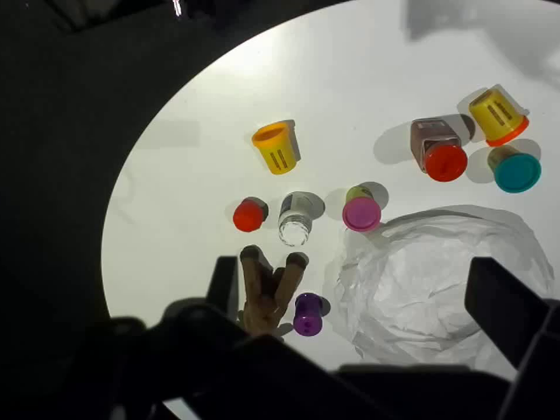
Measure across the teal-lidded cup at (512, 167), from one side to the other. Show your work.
Real size ≈ 5.0 cm
Edges: (502, 190), (520, 152)
Apparent size = √((520 - 502)² + (190 - 152)²) = 42 px
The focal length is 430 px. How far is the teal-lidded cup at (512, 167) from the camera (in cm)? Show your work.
Distance from the camera = focal length × real size / apparent size = 430 × 5.0 / 42 = 51.2 cm
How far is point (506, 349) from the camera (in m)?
0.134
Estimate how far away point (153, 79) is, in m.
1.392
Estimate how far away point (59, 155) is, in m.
1.576
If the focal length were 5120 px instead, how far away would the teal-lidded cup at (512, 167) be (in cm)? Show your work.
Distance from the camera = focal length × real size / apparent size = 5120 × 5.0 / 42 = 609.5 cm
